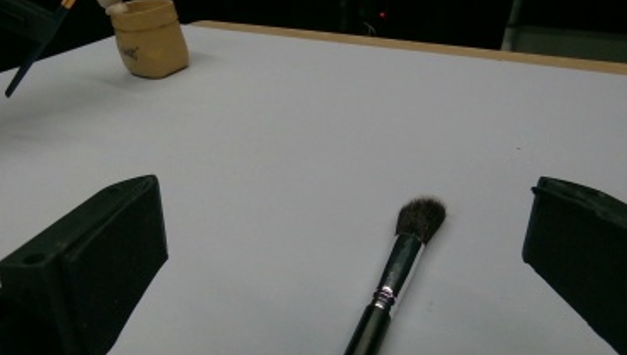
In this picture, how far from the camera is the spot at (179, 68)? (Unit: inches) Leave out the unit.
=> 18.0
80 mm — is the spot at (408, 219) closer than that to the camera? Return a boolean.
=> False
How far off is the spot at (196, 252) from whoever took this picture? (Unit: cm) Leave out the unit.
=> 20.8
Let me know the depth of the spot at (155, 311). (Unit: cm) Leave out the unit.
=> 17.9
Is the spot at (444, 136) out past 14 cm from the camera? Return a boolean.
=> True
